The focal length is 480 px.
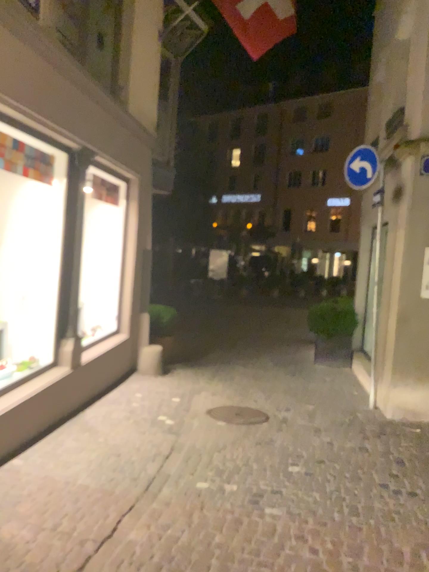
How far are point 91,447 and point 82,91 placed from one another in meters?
3.34

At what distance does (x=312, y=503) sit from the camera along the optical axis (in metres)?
3.44

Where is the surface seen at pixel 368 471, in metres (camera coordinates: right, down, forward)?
(1.29, 1.59, 4.02)

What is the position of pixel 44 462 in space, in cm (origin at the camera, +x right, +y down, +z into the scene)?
(-133, 144, 381)

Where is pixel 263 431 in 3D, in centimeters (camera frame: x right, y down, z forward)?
(50, 152, 487)

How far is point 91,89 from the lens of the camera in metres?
4.99

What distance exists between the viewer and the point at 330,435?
4.80 metres

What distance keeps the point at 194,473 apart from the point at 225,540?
0.96m

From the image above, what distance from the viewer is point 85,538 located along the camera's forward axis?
2.84m

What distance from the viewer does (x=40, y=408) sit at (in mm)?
4395

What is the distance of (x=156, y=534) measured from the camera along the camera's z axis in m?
2.94

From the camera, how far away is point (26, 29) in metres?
3.46

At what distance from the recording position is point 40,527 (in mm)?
2895

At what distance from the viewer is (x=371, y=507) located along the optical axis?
3.43 m
